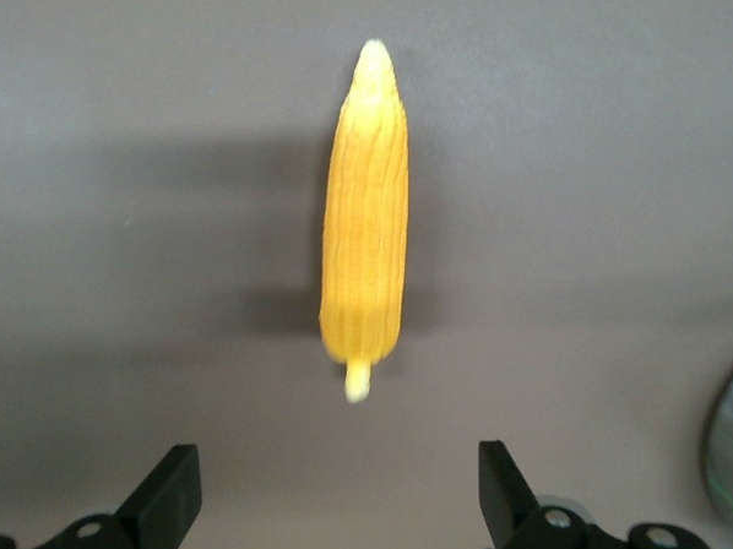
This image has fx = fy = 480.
Input: From this vantage point, how far off is point 535,125?
Options: 13.3 centimeters | 27.7 centimeters
Output: 27.7 centimeters
Input: Distance of point 563,212 from the lens?
Options: 29.1 centimeters | 17.7 centimeters | 47.9 centimeters
Output: 29.1 centimeters
Input: What's the range from the camera to point 514,498?
Options: 11.4 centimeters | 25.0 centimeters
Output: 11.4 centimeters
Input: If I'm looking through this camera, how far away is point 673,163?
Options: 42.9 centimeters | 28.0 centimeters
Output: 28.0 centimeters
Input: Determine whether point 646,166 is positioned at a distance of less than 40 centimeters from the camera.
Options: Yes | No
Output: Yes
Input: Could you tell me how far apart point 267,202 and point 646,166 really are?
Options: 14.0 centimeters | 23.1 centimeters
Output: 23.1 centimeters
Input: How far is point 174,85 from where the picture was taken?
Options: 130.6 centimeters | 27.6 centimeters | 12.7 centimeters | 60.0 centimeters
Output: 27.6 centimeters
Input: How far is point 563,212 from point 673,163?
Options: 3.5 centimeters | 7.0 centimeters | 28.4 centimeters | 14.1 centimeters
Output: 7.0 centimeters
